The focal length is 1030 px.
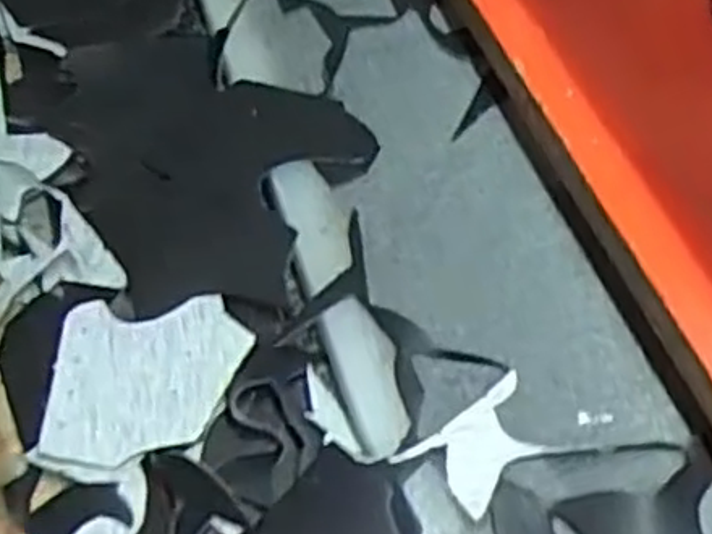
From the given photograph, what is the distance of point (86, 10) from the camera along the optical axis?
70.8cm

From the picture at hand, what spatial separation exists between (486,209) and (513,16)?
0.386ft

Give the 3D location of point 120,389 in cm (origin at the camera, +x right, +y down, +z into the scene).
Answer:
(-12.9, 6.7, 55.7)

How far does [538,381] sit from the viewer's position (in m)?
0.567

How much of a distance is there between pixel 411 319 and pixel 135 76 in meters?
0.267

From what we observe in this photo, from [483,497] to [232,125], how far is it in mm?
281

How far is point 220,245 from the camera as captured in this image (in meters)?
0.627

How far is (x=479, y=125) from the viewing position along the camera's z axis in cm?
65.0

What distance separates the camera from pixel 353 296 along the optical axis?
57.3 centimetres

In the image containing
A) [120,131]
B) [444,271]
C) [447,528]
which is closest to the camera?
[447,528]

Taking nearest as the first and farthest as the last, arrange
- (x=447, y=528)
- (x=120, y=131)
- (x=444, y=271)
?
(x=447, y=528)
(x=444, y=271)
(x=120, y=131)

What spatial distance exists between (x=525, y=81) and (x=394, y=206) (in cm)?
10.7

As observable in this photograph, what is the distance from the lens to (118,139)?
2.169 feet

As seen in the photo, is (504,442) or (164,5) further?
(164,5)

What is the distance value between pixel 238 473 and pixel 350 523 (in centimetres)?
7.3

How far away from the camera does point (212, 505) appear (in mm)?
530

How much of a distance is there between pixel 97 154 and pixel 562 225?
290 mm

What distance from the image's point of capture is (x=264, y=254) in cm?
61.8

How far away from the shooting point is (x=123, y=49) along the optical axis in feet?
2.280

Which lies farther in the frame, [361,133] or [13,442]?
[361,133]

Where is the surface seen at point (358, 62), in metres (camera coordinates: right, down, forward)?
(0.002, -0.135, 0.676)

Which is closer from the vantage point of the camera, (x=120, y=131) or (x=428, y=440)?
(x=428, y=440)

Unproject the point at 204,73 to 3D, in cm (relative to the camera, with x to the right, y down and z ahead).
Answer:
(-10.1, -12.9, 68.3)
